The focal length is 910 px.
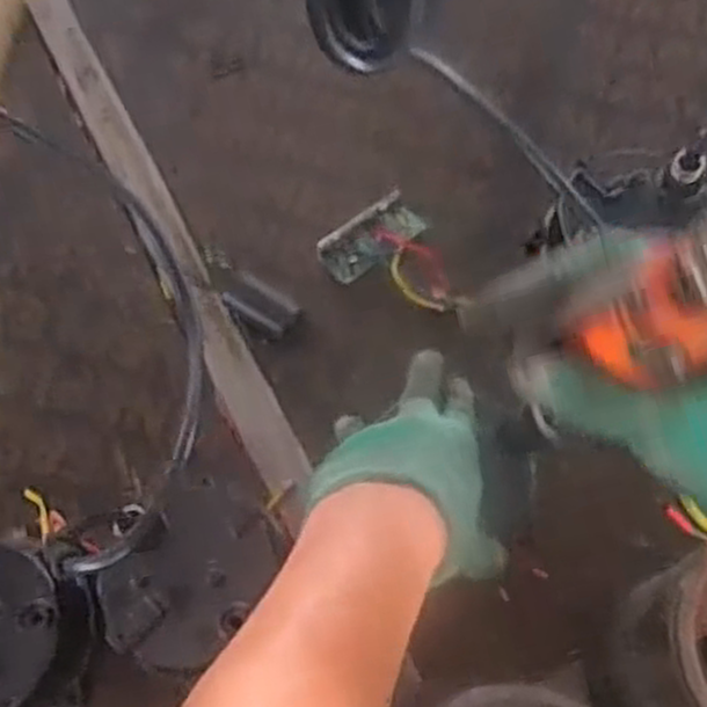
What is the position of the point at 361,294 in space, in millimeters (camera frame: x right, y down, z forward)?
(6, -45, 693)

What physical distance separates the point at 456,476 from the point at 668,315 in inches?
8.82

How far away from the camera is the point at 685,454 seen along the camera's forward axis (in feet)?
1.10

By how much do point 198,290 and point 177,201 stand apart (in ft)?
0.29

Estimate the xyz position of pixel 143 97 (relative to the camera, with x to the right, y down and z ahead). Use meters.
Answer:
(-0.178, -0.217, 0.777)

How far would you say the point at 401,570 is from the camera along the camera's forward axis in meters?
0.40

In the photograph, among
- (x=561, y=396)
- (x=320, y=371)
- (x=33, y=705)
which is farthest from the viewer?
(x=320, y=371)

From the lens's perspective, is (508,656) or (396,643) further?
(508,656)

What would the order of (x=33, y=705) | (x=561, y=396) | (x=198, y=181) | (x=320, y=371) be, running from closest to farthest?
(x=561, y=396) → (x=33, y=705) → (x=320, y=371) → (x=198, y=181)

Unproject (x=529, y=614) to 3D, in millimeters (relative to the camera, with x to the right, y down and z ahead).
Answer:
(117, 174, 601)

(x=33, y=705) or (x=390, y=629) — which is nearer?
(x=390, y=629)

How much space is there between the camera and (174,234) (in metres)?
0.72

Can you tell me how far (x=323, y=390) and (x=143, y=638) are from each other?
21.8 centimetres

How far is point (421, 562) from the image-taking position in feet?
1.36

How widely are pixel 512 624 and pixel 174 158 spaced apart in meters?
0.45

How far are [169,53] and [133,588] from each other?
46.8 cm

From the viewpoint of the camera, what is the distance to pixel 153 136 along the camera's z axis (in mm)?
763

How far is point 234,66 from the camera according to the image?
30.80 inches

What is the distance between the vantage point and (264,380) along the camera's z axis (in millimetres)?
674

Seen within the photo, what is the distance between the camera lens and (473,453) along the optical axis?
511 mm

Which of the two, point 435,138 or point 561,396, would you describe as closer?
point 561,396

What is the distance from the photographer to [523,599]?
60.2 cm

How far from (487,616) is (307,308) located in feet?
0.85
